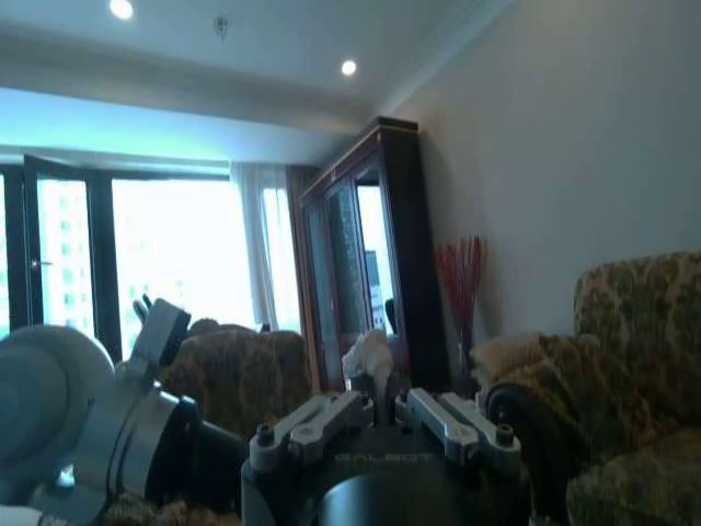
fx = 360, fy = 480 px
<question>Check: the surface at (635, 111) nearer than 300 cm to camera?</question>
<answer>Yep</answer>
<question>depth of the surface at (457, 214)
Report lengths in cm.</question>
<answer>272 cm</answer>
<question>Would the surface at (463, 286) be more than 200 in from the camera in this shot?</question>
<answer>Nope</answer>
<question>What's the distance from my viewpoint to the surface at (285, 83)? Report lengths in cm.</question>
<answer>301 cm</answer>
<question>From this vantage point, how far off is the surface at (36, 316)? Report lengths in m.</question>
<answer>3.04 m</answer>
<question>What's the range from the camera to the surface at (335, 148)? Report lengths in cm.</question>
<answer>378 cm</answer>
